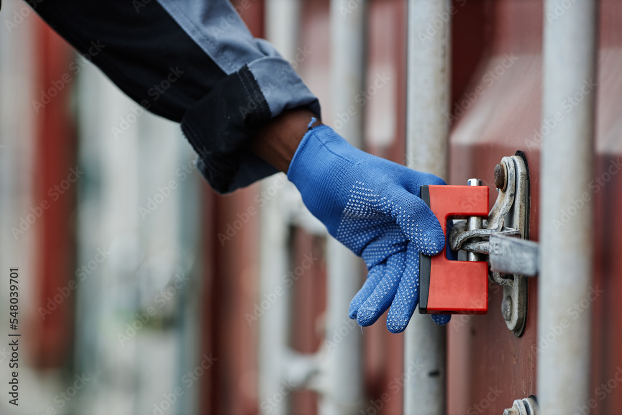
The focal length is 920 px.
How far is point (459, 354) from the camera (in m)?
0.857
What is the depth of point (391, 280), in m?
0.745
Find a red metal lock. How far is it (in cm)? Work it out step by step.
Position in the image: (446, 272)
Opposite edges: (452, 313), (456, 186)
Apparent size = sqrt((456 - 452)^2 + (313 - 186)^2) = 127 px
Physical size ≈ 9.7 cm
Distance = focal length * physical size / apparent size = 920 * 9.7 / 127 = 70.3 cm
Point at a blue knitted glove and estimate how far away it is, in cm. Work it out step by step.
Position in the image: (371, 220)
Opposite edges: (319, 127), (438, 323)
Apparent size = sqrt((438 - 319)^2 + (323 - 127)^2) = 229 px
Physical size ≈ 19.0 cm
Distance = focal length * physical size / apparent size = 920 * 19.0 / 229 = 76.3 cm
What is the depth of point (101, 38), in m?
0.858
